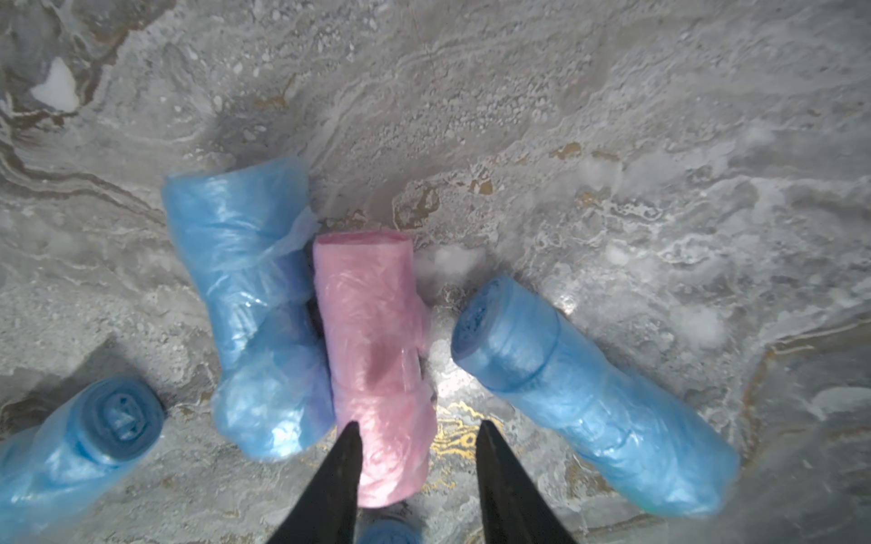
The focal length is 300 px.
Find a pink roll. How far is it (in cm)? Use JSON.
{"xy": [373, 310], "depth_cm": 11.0}
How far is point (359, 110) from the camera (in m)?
0.12
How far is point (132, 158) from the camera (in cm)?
13.4
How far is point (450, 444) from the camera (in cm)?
15.3
